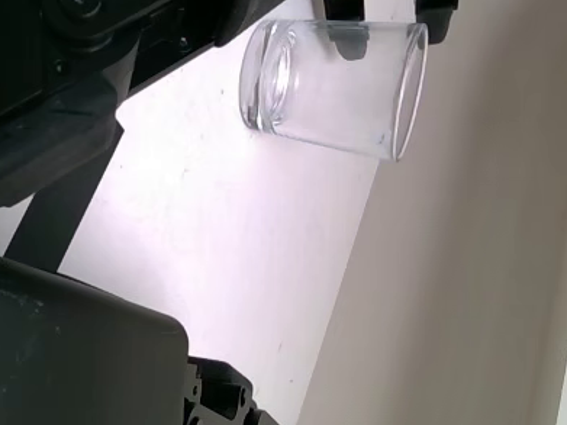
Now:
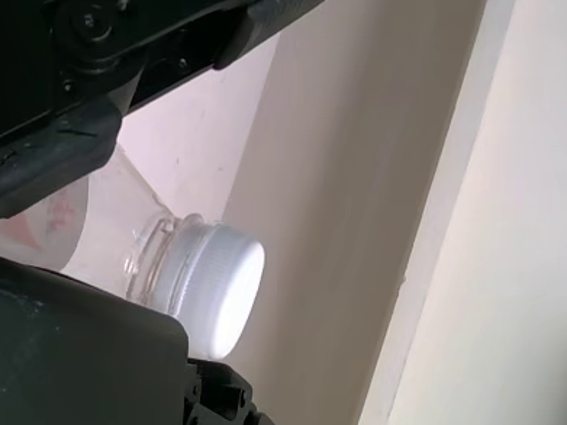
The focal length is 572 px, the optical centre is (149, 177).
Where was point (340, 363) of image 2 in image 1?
out of view
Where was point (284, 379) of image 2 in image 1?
out of view
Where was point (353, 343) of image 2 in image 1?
out of view
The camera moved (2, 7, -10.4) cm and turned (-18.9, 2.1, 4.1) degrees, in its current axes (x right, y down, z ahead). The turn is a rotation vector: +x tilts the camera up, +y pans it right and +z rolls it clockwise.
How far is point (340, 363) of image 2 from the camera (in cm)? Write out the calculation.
Match in image 1: out of view, so can't triangulate
Depth ≈ 81.4 cm
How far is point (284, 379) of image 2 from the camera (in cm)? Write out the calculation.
Match in image 1: out of view, so can't triangulate
Depth ≈ 82.3 cm
